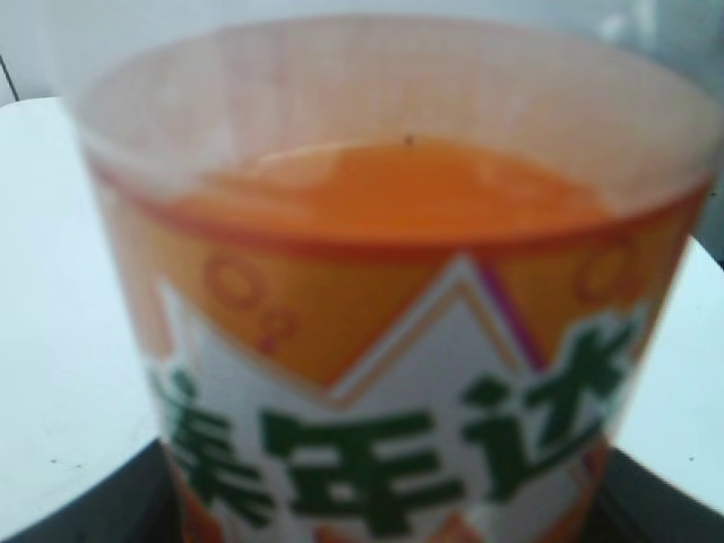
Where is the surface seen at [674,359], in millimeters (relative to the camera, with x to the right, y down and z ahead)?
(131, 44, 235)

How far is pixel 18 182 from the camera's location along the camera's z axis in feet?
1.396

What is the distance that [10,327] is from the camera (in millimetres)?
283

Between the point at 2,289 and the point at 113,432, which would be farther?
the point at 2,289

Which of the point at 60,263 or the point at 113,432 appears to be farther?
the point at 60,263

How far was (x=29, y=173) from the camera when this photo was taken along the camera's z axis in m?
0.438

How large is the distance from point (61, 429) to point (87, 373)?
0.031 meters

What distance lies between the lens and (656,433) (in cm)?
20.6

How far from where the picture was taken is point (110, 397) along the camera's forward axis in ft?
0.783

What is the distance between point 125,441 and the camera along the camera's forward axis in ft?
0.719

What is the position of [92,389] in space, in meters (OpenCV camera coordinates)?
(-0.117, 0.059, 0.244)

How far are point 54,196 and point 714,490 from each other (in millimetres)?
418

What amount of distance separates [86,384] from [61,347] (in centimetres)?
3.3

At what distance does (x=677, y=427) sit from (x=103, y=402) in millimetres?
228

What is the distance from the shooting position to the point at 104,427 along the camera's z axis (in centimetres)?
22.6

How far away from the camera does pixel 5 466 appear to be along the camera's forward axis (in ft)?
0.696

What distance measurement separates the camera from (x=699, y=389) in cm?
22.2

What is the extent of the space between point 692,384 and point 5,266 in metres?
0.360

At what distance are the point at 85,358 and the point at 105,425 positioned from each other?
0.155 feet

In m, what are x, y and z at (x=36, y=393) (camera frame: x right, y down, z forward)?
(-0.141, 0.061, 0.244)
